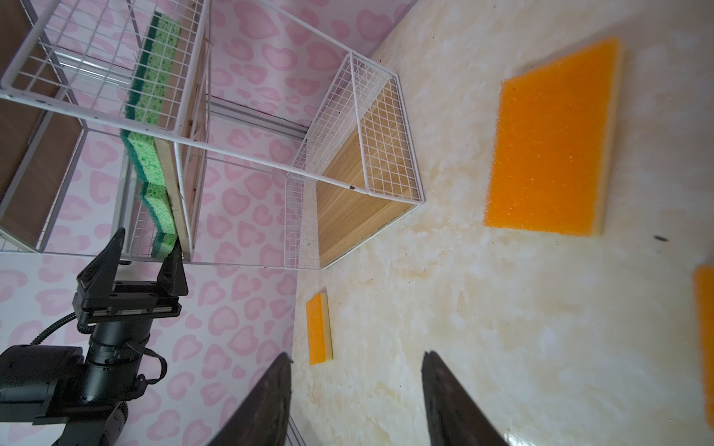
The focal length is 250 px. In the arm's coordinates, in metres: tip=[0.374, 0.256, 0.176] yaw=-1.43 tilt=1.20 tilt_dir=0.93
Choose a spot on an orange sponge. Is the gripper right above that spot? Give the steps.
Orange sponge: pixel (556, 110)
Going straight down, the gripper lands at: (561, 331)
Error right in the picture ≈ 0.031 m
Error up in the picture ≈ 0.139 m
Picture right, in the arm's axes = (cos(yaw), sin(yaw)) = (cos(-1.43), sin(-1.43)) = (0.140, -0.990)
Picture up, in the arm's axes = (-sin(yaw), cos(yaw)) = (0.990, 0.140)
Move = error right × picture right + error up × picture up = 0.031 × (0.140, -0.990) + 0.139 × (0.990, 0.140) = (0.142, -0.011) m
Target = tip + move = (0.374, 0.256) + (0.142, -0.011) = (0.516, 0.245) m
Distance to move = √(0.142² + (-0.011)²) = 0.142 m
Lined up (within 0.02 m)? 0.142 ≥ 0.02, so no
